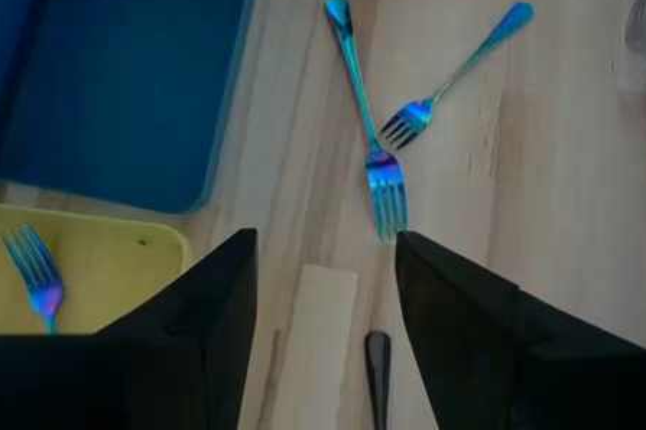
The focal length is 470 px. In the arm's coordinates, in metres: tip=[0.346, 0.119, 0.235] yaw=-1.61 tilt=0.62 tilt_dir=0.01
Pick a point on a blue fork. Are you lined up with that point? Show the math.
Blue fork: pixel (31, 257)
Where the gripper would land if lowered straight down: (323, 289)
Offset right in the image ≈ -0.213 m
Offset up in the image ≈ 0.022 m
Image right, in the arm's axes = (cos(yaw), sin(yaw)) = (cos(-1.61), sin(-1.61)) = (-0.039, -0.999)
Image up, in the arm's axes = (-sin(yaw), cos(yaw)) = (0.999, -0.039)
Move = offset right × image right + offset up × image up = -0.213 × (-0.039, -0.999) + 0.022 × (0.999, -0.039) = (0.030, 0.212) m
Target = tip + move = (0.346, 0.119) + (0.030, 0.212) = (0.376, 0.331) m
Distance to move = √(0.030² + 0.212²) = 0.214 m
Lined up (within 0.02 m)? 0.214 ≥ 0.02, so no
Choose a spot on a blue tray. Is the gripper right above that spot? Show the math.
Blue tray: pixel (85, 97)
Where the gripper would land if lowered straight down: (323, 289)
Offset right in the image ≈ -0.185 m
Offset up in the image ≈ 0.148 m
Image right, in the arm's axes = (cos(yaw), sin(yaw)) = (cos(-1.61), sin(-1.61)) = (-0.039, -0.999)
Image up, in the arm's axes = (-sin(yaw), cos(yaw)) = (0.999, -0.039)
Move = offset right × image right + offset up × image up = -0.185 × (-0.039, -0.999) + 0.148 × (0.999, -0.039) = (0.155, 0.179) m
Target = tip + move = (0.346, 0.119) + (0.155, 0.179) = (0.501, 0.298) m
Distance to move = √(0.155² + 0.179²) = 0.237 m
Lined up (within 0.02 m)? 0.237 ≥ 0.02, so no
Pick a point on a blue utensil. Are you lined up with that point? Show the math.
Blue utensil: pixel (406, 124)
Where the gripper would land if lowered straight down: (323, 289)
Offset right in the image ≈ 0.067 m
Offset up in the image ≈ 0.125 m
Image right, in the arm's axes = (cos(yaw), sin(yaw)) = (cos(-1.61), sin(-1.61)) = (-0.039, -0.999)
Image up, in the arm's axes = (-sin(yaw), cos(yaw)) = (0.999, -0.039)
Move = offset right × image right + offset up × image up = 0.067 × (-0.039, -0.999) + 0.125 × (0.999, -0.039) = (0.122, -0.072) m
Target = tip + move = (0.346, 0.119) + (0.122, -0.072) = (0.468, 0.047) m
Distance to move = √(0.122² + (-0.072)²) = 0.142 m
Lined up (within 0.02 m)? 0.142 ≥ 0.02, so no
